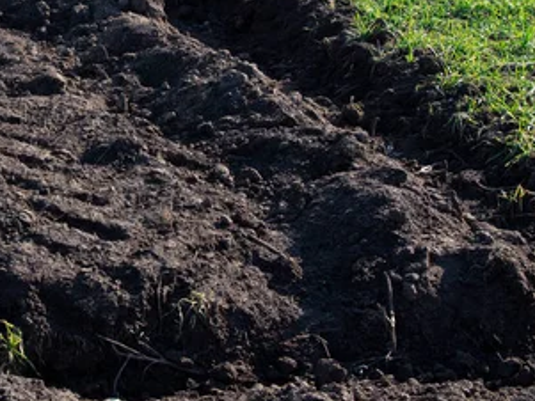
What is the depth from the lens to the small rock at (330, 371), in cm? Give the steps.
Opposite edges: (313, 371), (347, 371)
Actual span across the line of sight ≈ 11.5 cm
Apparent span = 347 - 313 = 34 px
Focal length ≈ 1060 px
Depth = focal length · actual span / apparent span = 1060 · 11.5 / 34 = 358.5 cm
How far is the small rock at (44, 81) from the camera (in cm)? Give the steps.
Opposite edges: (26, 84), (67, 83)
Actual span across the line of sight ≈ 20.6 cm
Apparent span = √((67 - 26)² + (84 - 83)²) = 41 px
Depth = focal length · actual span / apparent span = 1060 · 20.6 / 41 = 532.6 cm
